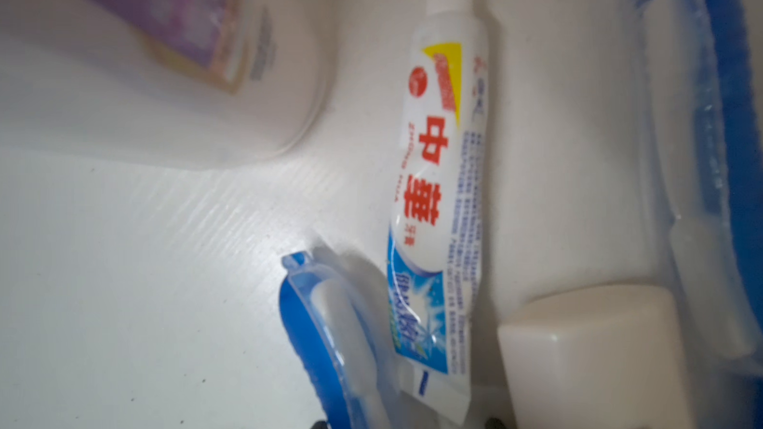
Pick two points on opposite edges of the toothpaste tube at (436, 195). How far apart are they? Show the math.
Real size ~ 2.3 cm
Edges: (395, 193), (481, 198)
Size in pixels = sqrt((481 - 395)**2 + (198 - 193)**2) = 86 px
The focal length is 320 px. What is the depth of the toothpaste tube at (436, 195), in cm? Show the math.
Distance = focal length * real size / size in pixels = 320 * 2.3 / 86 = 8.6 cm
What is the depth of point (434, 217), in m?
0.084
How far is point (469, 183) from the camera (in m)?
0.083
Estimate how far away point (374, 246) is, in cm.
9.8
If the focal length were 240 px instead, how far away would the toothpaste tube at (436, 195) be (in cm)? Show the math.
Distance = focal length * real size / size in pixels = 240 * 2.3 / 86 = 6.4 cm
